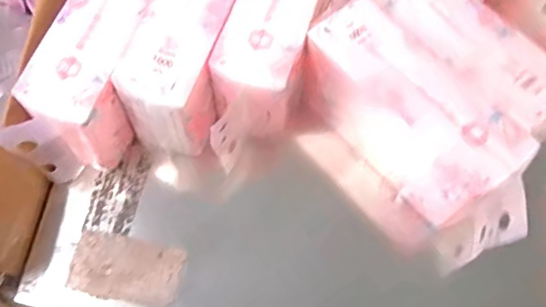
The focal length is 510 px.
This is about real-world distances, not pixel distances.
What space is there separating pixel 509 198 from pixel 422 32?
0.197 meters

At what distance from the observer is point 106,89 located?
0.541 meters

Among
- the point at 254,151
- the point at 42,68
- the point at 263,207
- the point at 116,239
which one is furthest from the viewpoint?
the point at 263,207

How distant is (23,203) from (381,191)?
1.418ft

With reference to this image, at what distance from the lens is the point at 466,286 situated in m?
0.855

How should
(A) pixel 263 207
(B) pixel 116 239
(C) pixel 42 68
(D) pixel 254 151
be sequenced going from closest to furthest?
(C) pixel 42 68, (B) pixel 116 239, (D) pixel 254 151, (A) pixel 263 207

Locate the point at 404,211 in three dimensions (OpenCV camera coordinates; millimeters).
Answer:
(162, 72, 629)

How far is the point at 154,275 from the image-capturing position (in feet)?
1.892

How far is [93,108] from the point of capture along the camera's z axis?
0.519 m

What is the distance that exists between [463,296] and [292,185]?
356mm

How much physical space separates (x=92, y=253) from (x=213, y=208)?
0.721ft

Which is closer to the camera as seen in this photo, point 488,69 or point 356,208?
point 488,69

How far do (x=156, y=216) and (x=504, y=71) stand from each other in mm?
491

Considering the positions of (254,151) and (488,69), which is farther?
(254,151)

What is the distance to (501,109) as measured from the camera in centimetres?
53.1

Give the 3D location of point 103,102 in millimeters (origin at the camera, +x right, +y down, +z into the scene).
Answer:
(-181, -53, 546)

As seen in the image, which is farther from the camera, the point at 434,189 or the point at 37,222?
the point at 37,222

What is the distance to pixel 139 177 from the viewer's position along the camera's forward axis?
627mm

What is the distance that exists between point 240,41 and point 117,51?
0.433 feet

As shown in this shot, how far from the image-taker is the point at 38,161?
1.894 feet

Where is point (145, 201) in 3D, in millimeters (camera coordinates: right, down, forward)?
(-185, 69, 732)

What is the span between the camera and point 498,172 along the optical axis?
1.631 ft

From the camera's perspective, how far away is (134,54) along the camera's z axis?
54.8cm
